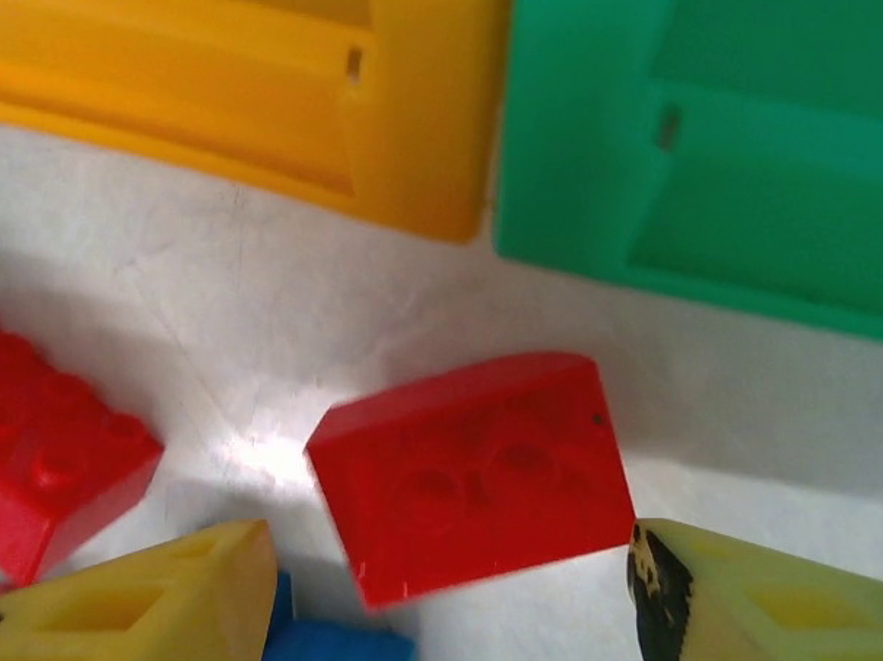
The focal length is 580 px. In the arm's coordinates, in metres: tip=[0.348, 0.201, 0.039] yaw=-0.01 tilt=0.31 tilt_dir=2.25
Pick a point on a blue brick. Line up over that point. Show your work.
Blue brick: pixel (313, 651)
Where the gripper would land: (454, 538)
Gap right in the image ≈ -0.035 m
Gap up in the image ≈ -0.041 m
Image right, in the arm's axes = (cos(yaw), sin(yaw)) = (cos(-0.01), sin(-0.01)) = (1.000, -0.010)
Image up, in the arm's axes = (-sin(yaw), cos(yaw)) = (0.010, 1.000)
Move = gap right · image right + gap up · image up = -0.035 · (1.000, -0.010) + (-0.041) · (0.010, 1.000) = (-0.035, -0.041) m
Target = tip + move = (0.348, 0.201) + (-0.035, -0.041) = (0.313, 0.160) m
Length of the move = √((-0.035)² + (-0.041)²) = 0.054 m
Lined up before moving (within 0.02 m)? 0.054 ≥ 0.02, so no
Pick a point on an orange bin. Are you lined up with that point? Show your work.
Orange bin: pixel (346, 97)
Where the gripper would land: (454, 538)
Gap right in the image ≈ -0.006 m
Gap up in the image ≈ 0.066 m
Image right, in the arm's axes = (cos(yaw), sin(yaw)) = (cos(-0.01), sin(-0.01)) = (1.000, -0.010)
Image up, in the arm's axes = (-sin(yaw), cos(yaw)) = (0.010, 1.000)
Move = gap right · image right + gap up · image up = -0.006 · (1.000, -0.010) + 0.066 · (0.010, 1.000) = (-0.005, 0.066) m
Target = tip + move = (0.348, 0.201) + (-0.005, 0.066) = (0.343, 0.267) m
Length of the move = √((-0.005)² + 0.066²) = 0.066 m
Lined up (within 0.02 m)? 0.066 ≥ 0.02, so no
